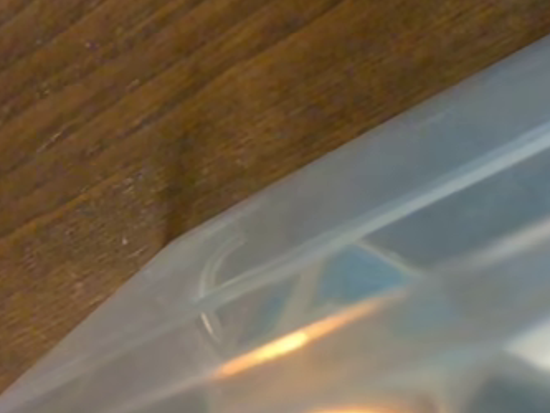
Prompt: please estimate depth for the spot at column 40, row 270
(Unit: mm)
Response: 156 mm.

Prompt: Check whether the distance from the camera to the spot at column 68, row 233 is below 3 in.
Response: No.

